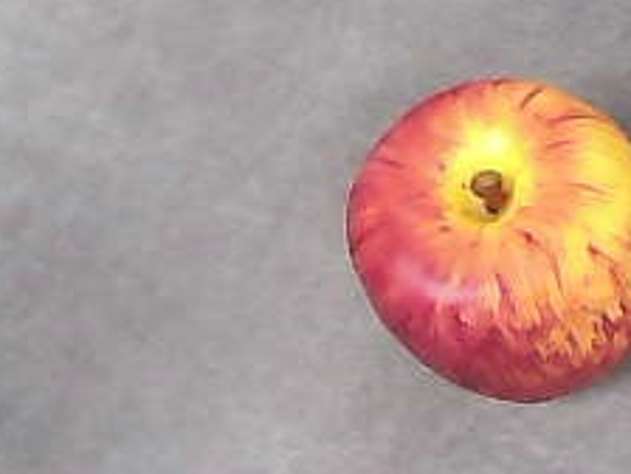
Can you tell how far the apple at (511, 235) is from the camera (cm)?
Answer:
27.3 cm
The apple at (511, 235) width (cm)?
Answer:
7.5 cm
